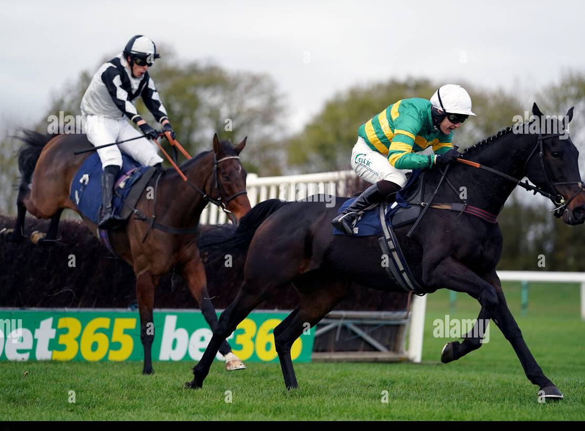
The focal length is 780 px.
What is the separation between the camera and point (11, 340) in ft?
28.1

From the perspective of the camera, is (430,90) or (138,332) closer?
(138,332)

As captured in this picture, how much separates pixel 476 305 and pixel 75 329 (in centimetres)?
1790

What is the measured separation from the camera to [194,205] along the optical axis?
8.20 m

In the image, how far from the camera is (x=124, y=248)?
28.0 feet

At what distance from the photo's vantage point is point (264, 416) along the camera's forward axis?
17.3 feet

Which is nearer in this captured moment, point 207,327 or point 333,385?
point 333,385

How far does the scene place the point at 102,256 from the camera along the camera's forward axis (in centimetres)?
960

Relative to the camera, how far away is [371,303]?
36.0 ft

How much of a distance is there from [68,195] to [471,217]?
16.5ft

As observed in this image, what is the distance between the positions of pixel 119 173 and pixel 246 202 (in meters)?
1.79

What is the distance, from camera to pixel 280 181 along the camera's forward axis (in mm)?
11640

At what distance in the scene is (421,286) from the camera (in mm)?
6175

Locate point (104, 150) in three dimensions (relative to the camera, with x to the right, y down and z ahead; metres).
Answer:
(-2.07, -0.71, 8.63)

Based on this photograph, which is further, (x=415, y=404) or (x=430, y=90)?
(x=430, y=90)

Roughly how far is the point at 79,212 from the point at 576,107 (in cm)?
3045

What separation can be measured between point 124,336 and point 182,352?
0.73m

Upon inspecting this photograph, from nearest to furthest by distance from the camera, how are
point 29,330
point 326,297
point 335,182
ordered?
point 326,297
point 29,330
point 335,182

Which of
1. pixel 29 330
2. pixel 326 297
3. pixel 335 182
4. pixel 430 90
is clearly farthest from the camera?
pixel 430 90

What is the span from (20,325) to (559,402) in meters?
5.75

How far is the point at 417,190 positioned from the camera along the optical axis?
623 centimetres

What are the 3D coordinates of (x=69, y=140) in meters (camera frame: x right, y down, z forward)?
(-2.64, -0.89, 9.31)

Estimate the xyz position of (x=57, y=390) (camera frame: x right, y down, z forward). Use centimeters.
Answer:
(-193, 144, 644)
